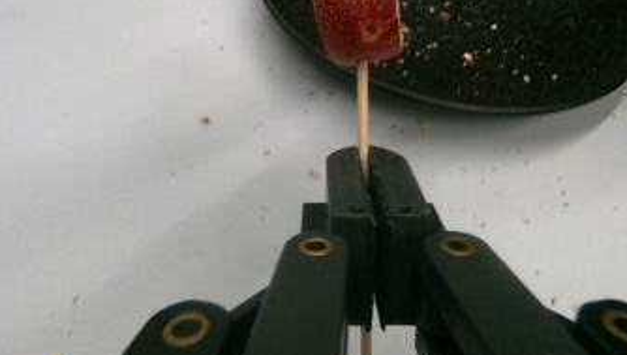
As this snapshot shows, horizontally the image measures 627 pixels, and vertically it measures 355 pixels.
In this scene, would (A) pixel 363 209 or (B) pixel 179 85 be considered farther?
(B) pixel 179 85

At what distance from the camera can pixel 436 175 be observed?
0.170 m

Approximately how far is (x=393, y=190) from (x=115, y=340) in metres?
0.105

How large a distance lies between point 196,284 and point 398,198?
0.299 feet

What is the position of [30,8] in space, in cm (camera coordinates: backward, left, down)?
(-21.3, 15.0, -9.0)

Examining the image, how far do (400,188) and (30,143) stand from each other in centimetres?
16.1

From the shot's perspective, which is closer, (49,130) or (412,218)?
(412,218)

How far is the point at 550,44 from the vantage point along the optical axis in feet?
0.672

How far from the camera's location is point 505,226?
16.0cm

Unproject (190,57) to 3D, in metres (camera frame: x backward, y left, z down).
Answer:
(-0.200, 0.061, -0.060)

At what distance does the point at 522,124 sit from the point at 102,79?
0.198m

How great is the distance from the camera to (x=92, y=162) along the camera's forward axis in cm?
16.5

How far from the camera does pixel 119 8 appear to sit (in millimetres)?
218

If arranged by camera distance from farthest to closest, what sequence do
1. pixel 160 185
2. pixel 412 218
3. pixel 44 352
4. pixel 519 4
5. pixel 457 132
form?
1. pixel 519 4
2. pixel 457 132
3. pixel 160 185
4. pixel 44 352
5. pixel 412 218

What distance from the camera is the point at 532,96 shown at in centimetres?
17.2

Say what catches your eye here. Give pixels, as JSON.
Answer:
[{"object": "skewer", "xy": [361, 106]}]

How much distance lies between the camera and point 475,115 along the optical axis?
0.190 meters

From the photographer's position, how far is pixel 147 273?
0.143m
